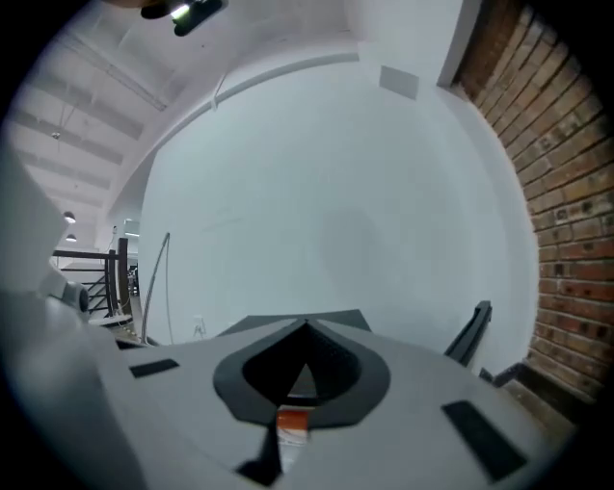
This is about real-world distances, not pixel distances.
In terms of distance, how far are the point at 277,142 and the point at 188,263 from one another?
79.6 centimetres

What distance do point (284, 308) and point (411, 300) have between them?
1.501ft

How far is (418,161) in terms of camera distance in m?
0.458

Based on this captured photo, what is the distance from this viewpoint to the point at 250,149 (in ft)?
2.146

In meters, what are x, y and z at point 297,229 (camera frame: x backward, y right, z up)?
(-0.544, -0.036, 0.058)

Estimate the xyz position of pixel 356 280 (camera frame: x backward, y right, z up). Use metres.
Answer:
(-0.475, 0.168, -0.122)

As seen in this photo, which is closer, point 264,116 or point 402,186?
point 402,186

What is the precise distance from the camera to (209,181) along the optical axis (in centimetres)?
70.2

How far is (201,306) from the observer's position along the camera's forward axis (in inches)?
24.73

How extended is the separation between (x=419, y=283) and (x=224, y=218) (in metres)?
0.864

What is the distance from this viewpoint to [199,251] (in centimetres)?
66.4

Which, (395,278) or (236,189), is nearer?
(395,278)

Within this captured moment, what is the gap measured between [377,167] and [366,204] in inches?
6.58

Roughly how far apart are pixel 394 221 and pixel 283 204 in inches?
16.73

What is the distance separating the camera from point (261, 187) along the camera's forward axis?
0.607 metres

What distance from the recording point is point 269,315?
531 mm

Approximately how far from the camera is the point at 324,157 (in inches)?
21.75

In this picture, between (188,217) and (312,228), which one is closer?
(312,228)

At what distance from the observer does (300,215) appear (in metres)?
0.548

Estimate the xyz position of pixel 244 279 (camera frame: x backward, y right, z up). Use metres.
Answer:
(-0.577, -0.264, -0.147)

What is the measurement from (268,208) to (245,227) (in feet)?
0.440
